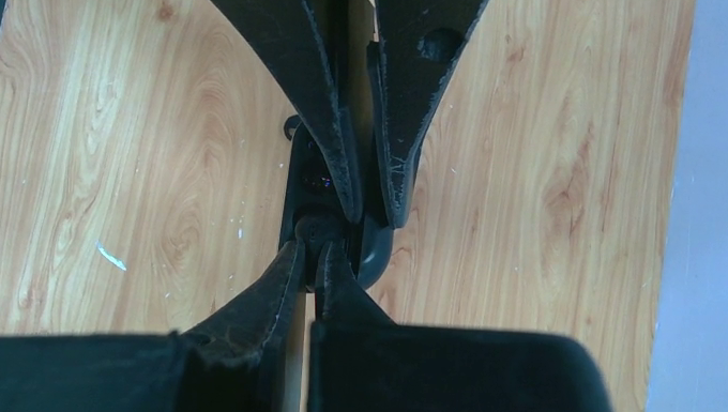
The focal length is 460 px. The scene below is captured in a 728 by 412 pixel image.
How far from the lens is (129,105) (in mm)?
363

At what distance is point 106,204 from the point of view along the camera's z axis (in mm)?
357

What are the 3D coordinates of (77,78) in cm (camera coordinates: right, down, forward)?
(-23.1, -10.3, 34.9)

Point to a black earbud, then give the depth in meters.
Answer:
[315,229], 0.149 meters

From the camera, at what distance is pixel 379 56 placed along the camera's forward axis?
91mm

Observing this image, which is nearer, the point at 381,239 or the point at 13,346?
the point at 13,346

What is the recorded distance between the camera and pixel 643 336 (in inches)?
22.01

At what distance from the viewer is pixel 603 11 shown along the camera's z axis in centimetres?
54.4

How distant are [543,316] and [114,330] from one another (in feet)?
1.388

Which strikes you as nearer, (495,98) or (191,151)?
(191,151)

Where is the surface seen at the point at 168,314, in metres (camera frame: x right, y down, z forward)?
(-0.165, 0.091, 0.374)

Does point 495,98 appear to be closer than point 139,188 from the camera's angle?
No

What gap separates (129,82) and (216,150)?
0.294ft

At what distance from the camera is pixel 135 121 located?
1.197 feet

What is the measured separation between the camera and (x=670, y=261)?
0.564 m

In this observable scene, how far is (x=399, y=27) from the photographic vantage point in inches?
3.14

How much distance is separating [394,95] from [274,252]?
1.073ft

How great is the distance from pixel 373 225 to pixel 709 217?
538 mm
